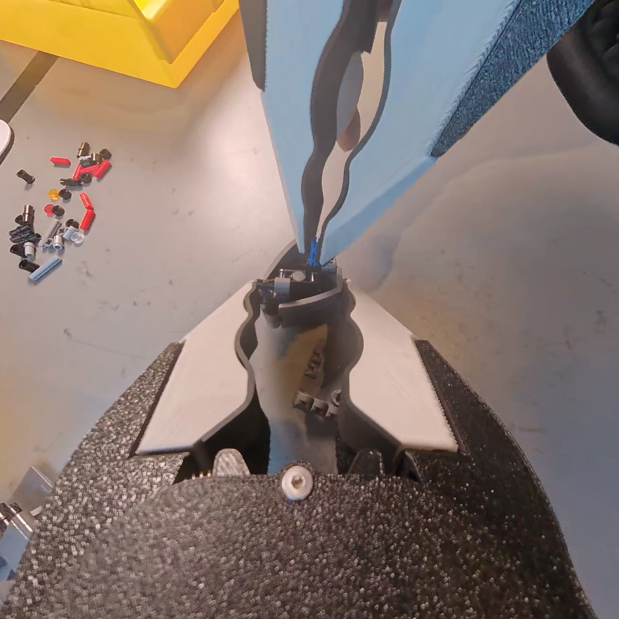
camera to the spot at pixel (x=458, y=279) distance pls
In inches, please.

6.3

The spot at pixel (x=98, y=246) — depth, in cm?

19.6

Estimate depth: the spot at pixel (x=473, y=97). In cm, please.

7.1

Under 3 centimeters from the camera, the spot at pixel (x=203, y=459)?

nope

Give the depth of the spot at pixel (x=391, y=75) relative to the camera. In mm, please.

75

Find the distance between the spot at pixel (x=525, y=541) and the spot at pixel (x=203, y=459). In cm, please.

6.5

